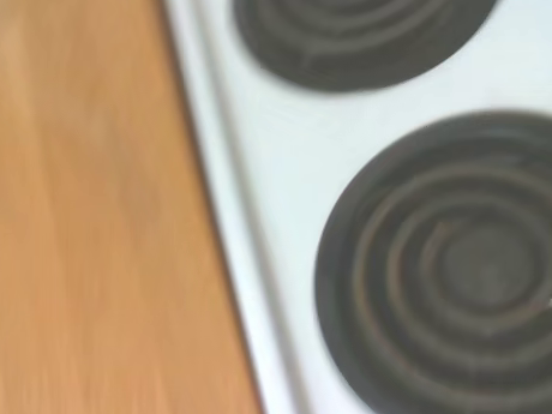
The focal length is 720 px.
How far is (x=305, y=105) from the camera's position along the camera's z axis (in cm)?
47.3

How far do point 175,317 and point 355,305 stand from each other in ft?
0.373

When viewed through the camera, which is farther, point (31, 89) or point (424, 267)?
point (31, 89)

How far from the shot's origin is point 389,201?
0.430 meters

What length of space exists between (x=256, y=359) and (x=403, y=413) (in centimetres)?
9.0

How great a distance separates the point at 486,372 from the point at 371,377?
61 millimetres

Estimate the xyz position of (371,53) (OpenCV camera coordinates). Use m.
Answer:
(0.062, -0.100, 0.470)

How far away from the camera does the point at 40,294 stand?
1.587 feet

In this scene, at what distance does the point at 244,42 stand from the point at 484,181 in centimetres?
19.4

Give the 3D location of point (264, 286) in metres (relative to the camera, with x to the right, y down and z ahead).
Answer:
(-0.007, 0.049, 0.442)

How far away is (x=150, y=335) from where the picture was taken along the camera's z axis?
448 mm

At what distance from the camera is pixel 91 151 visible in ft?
1.665

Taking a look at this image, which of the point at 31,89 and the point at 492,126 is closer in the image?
the point at 492,126

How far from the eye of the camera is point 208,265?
453 mm

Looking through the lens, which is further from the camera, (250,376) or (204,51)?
(204,51)

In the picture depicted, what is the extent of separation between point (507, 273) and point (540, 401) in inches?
2.70

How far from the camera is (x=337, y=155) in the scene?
45.5 centimetres

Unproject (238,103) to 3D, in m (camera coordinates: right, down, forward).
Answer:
(-0.026, -0.070, 0.489)

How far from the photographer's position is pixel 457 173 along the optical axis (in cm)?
42.3

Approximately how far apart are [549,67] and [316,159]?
0.149 metres

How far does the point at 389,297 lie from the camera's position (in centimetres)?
41.0
